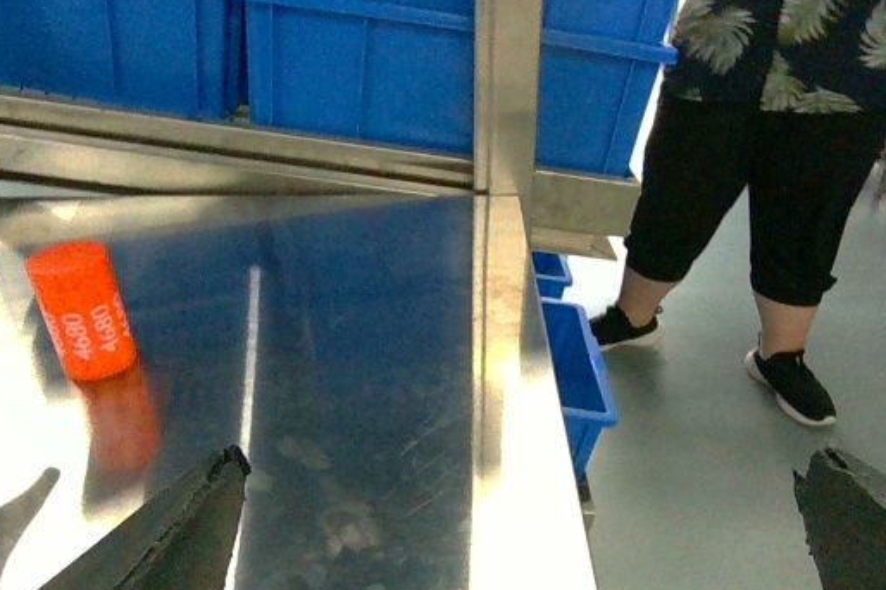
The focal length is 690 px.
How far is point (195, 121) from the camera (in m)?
0.770
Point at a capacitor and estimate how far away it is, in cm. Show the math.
Pixel: (85, 311)
Edges: (60, 241), (106, 379)
Apparent span = sqrt((106 - 60)**2 + (379 - 241)**2) = 145 px
Actual span ~ 9.5 cm
Depth = focal length * actual span / apparent span = 690 * 9.5 / 145 = 45.2 cm
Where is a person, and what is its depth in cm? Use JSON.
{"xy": [773, 88], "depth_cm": 134.8}
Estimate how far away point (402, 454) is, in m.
0.406
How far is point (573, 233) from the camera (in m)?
0.849
